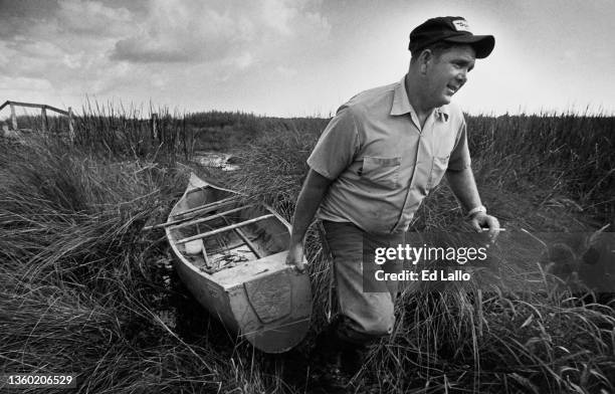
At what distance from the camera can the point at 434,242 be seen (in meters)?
3.39

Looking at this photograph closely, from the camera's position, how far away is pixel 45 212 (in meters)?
4.36

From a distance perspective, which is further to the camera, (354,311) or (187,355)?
(187,355)

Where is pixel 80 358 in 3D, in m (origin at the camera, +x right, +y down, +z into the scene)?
(-1.61, 1.14, 2.78)

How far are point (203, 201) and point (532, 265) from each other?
4110mm

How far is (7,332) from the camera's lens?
2822mm

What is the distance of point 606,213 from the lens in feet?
15.9

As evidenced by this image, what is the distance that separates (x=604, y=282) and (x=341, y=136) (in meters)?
2.71

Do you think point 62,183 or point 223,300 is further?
point 62,183

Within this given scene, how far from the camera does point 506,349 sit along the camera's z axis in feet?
7.95

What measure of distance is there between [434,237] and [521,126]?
15.9ft

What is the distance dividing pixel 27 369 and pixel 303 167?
327cm

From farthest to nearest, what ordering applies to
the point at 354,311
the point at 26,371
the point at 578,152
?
1. the point at 578,152
2. the point at 26,371
3. the point at 354,311

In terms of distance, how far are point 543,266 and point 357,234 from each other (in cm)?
212

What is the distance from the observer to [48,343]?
284 centimetres

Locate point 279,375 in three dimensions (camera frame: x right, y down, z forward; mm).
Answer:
(-212, 1371, 3012)

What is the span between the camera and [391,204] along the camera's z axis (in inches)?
83.0

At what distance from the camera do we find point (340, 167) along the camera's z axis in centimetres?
202

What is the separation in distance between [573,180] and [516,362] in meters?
4.33

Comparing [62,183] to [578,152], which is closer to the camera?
[62,183]

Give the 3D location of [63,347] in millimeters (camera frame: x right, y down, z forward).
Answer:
(-1739, 1072, 2795)

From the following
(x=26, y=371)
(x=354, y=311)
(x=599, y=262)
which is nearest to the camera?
(x=354, y=311)

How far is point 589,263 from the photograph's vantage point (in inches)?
130
